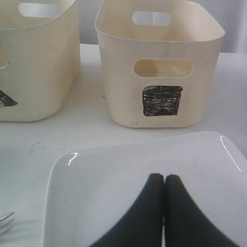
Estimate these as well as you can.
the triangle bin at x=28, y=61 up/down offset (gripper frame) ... 2 centimeters up
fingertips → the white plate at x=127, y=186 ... 23 centimeters
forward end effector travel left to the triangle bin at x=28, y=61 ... 25 centimeters
